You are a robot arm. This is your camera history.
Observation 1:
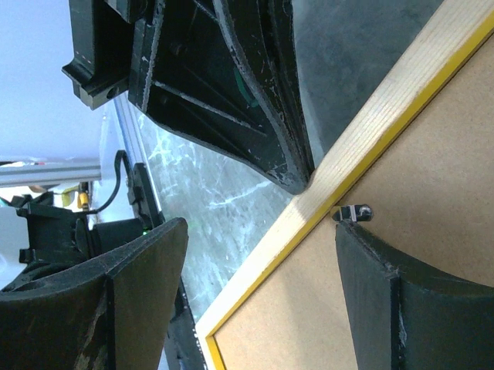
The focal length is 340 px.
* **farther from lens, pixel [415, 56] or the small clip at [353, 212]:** The small clip at [353, 212]
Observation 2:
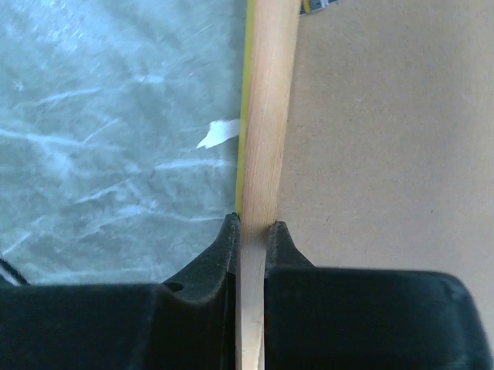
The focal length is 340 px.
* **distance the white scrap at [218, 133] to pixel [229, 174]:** 0.020 meters
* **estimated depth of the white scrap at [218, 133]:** 0.143 meters
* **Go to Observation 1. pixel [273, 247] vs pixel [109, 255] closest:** Pixel [109, 255]
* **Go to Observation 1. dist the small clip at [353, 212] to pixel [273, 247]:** 0.060 meters
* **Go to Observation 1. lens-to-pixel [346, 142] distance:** 0.134 meters
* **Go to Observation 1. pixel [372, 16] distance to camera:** 0.139 meters
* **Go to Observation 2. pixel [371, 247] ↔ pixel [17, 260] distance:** 0.175 meters
